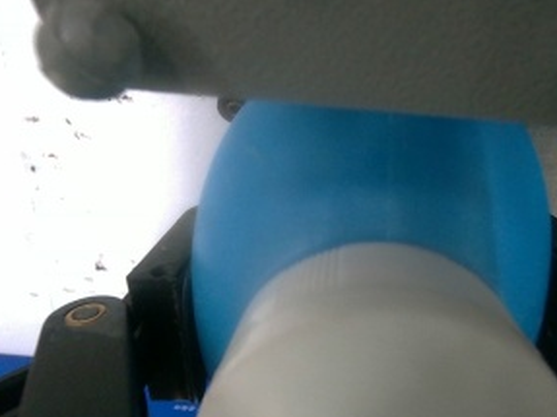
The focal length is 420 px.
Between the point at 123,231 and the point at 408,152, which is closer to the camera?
the point at 408,152

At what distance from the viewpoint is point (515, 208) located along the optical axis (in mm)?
69

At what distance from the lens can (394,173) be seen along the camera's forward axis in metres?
0.067

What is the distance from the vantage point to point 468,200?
6.6 cm

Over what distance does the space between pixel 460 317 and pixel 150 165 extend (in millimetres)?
250

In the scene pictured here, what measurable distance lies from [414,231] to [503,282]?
0.018 metres

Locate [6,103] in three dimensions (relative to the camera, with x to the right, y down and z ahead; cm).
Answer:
(-16.5, -6.4, 27.6)

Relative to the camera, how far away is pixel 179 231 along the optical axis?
95mm

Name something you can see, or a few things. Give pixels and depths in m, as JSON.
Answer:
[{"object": "blue shoulder", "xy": [377, 185], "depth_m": 0.067}, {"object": "white cap", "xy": [387, 359], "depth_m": 0.046}]

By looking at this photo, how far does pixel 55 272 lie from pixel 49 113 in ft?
0.360

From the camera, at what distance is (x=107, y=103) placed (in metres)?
0.266

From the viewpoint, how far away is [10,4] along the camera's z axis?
0.844ft

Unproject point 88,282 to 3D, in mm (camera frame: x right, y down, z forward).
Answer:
(-131, 52, 308)

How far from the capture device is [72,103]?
269 mm

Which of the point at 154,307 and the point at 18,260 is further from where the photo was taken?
the point at 18,260

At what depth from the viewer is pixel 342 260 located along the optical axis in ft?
0.200

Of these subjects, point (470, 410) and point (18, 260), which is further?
point (18, 260)

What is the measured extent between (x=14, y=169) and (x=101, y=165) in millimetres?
59
